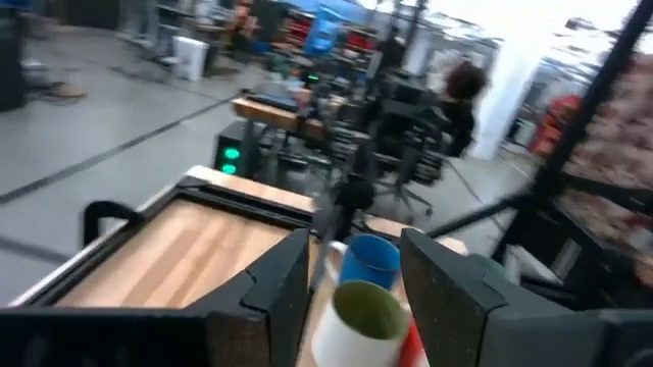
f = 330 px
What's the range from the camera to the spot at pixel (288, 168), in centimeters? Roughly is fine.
282 cm
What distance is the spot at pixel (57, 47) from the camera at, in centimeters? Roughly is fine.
459 cm
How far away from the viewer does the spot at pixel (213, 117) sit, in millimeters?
4097 mm
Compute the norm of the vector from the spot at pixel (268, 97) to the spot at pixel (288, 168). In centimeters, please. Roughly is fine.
97 cm
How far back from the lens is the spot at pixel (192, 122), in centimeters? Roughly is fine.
372 cm
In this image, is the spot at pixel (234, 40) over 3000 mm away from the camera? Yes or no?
Yes
